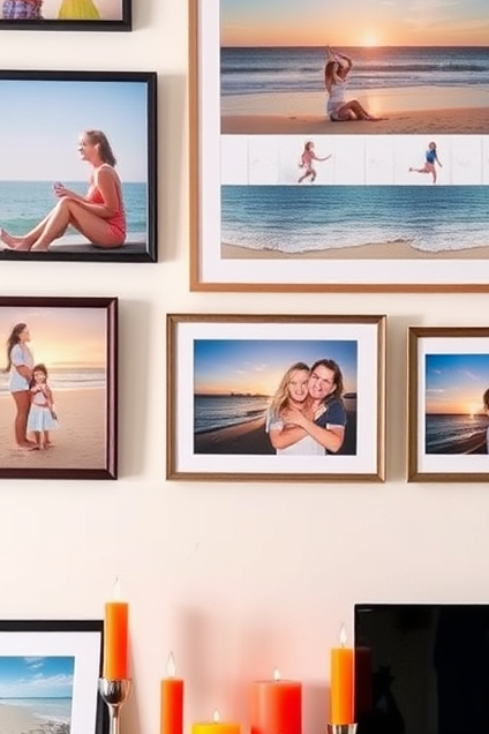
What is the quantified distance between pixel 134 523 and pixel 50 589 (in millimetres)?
157

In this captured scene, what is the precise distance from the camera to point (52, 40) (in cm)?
208

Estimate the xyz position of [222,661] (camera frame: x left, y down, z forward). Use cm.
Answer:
(3, 43, 195)

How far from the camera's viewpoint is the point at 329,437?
6.46 feet

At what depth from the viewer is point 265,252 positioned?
2011 mm

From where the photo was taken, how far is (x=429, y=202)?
1.99 meters

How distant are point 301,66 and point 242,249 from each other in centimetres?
28

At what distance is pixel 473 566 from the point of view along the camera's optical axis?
194 centimetres

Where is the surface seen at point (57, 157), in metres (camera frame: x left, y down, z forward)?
(0.27, -0.30, 2.05)

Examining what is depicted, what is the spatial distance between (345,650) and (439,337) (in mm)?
485

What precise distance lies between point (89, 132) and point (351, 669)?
87cm

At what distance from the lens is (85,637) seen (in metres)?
1.97

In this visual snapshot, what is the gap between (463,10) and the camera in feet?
6.62

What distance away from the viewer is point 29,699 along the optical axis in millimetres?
1945

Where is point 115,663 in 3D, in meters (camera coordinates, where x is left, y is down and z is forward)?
(0.18, 0.41, 1.84)

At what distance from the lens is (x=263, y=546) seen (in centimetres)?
197

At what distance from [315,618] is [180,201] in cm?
64

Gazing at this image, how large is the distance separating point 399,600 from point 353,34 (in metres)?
0.83
